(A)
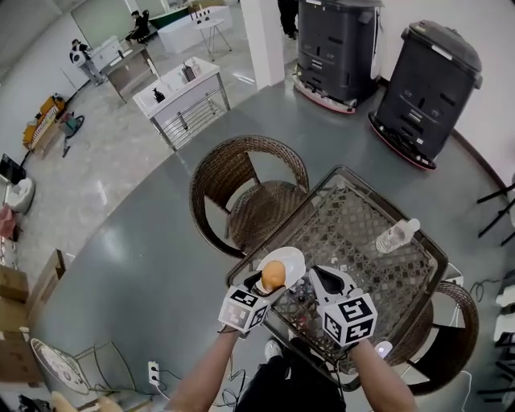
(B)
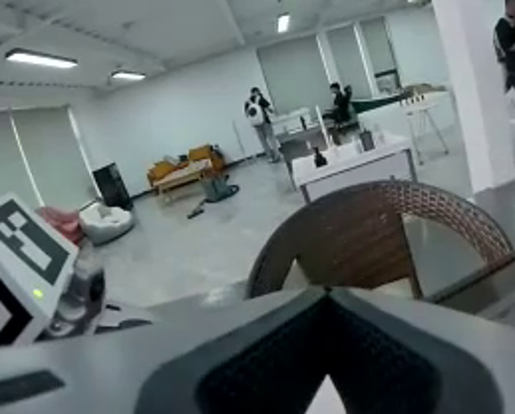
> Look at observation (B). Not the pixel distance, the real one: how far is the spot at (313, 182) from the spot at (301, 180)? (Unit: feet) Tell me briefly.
Straight-line distance, the spot at (313, 182) to the spot at (301, 180): 0.2ft.
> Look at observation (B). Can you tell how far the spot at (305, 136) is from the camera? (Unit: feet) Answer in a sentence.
The camera is separated from the spot at (305, 136) by 11.9ft.
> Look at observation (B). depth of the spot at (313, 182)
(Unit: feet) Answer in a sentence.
The estimated depth of the spot at (313, 182) from the camera is 5.2ft.
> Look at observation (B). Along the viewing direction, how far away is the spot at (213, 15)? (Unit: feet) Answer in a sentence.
The distance from the camera to the spot at (213, 15) is 12.4ft.
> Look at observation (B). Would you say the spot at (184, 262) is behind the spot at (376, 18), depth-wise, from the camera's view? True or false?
false
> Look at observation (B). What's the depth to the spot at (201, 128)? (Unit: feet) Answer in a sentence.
The spot at (201, 128) sits 16.9ft from the camera.
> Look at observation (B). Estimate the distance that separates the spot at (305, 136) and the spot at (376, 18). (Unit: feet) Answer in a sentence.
As the crow flies, the spot at (305, 136) to the spot at (376, 18) is 8.1ft.
